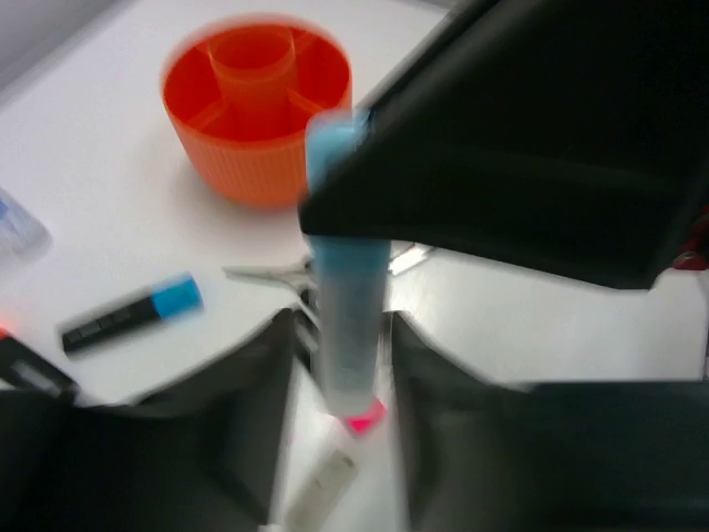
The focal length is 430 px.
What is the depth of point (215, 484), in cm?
6.6
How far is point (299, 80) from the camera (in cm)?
35.6
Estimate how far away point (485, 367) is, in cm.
33.0
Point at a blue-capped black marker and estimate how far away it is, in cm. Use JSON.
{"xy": [173, 298], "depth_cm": 33.4}
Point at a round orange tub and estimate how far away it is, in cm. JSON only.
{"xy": [245, 85], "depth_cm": 30.4}
